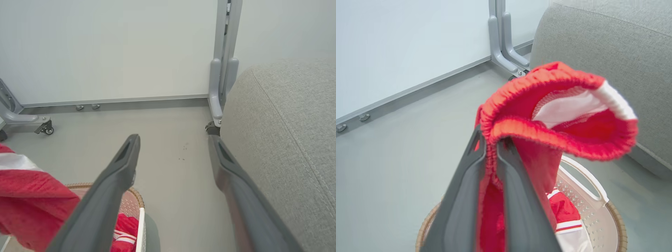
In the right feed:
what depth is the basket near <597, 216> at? The basket near <597, 216> sits about 31.1 centimeters away.
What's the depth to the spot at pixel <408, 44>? Its depth is about 51.6 centimeters.
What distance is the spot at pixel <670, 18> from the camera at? Estimated at 31.5 centimeters.
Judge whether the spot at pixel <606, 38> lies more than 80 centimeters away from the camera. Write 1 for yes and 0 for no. 0
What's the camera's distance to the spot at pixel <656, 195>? 45.0 centimeters from the camera.
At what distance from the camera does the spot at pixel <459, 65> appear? It's about 68.2 centimeters away.
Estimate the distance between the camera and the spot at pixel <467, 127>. It's roughly 58.7 centimeters from the lens.
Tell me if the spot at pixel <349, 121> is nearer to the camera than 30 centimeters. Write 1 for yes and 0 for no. 0
